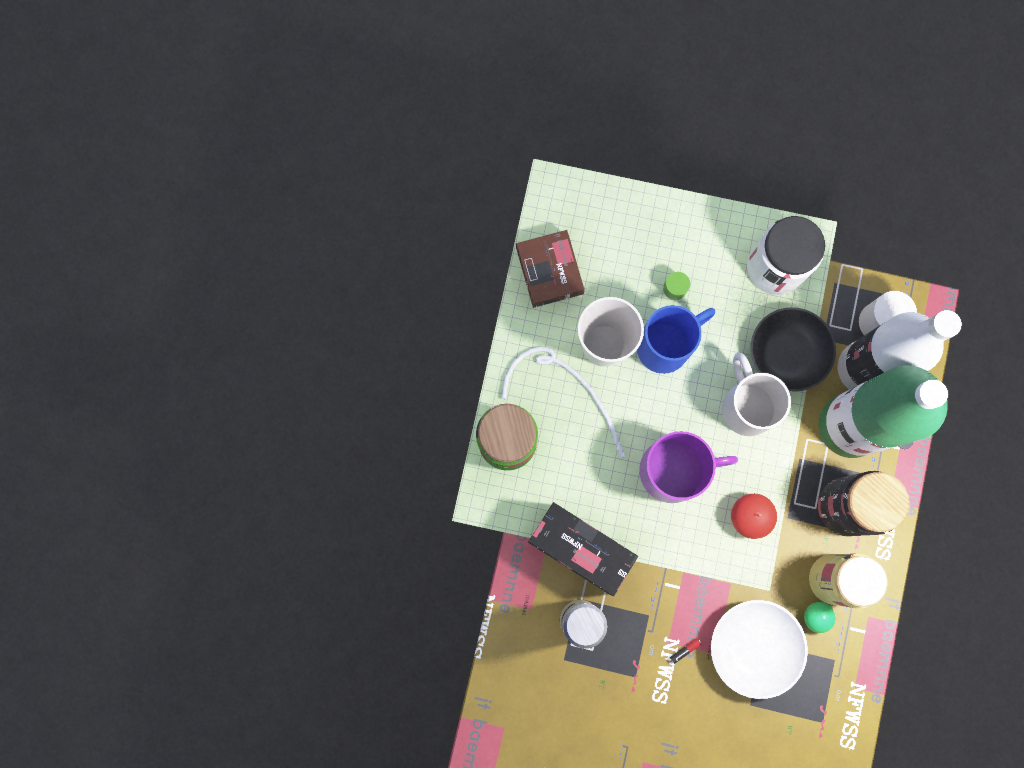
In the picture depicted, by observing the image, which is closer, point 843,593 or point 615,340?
point 843,593

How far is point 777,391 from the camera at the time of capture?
1496mm

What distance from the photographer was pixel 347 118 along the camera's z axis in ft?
7.575

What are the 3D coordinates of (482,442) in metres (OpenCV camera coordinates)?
(-0.037, 0.073, 1.427)

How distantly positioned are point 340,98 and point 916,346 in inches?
54.90

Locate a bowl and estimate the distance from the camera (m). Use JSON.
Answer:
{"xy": [794, 348], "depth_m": 1.553}

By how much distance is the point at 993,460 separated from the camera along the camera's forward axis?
2.199m

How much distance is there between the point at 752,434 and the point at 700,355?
0.130 m

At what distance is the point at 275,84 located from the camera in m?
2.321

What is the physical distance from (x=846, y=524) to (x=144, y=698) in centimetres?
138.5

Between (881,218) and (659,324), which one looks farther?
(881,218)

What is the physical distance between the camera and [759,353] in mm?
1545

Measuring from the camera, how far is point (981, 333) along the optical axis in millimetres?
2236

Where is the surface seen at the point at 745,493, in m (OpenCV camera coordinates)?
(0.313, 0.147, 1.528)

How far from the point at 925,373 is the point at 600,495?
0.451 meters

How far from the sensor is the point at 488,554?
217.8 cm

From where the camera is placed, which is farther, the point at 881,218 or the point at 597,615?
the point at 881,218

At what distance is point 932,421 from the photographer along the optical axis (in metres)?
1.280
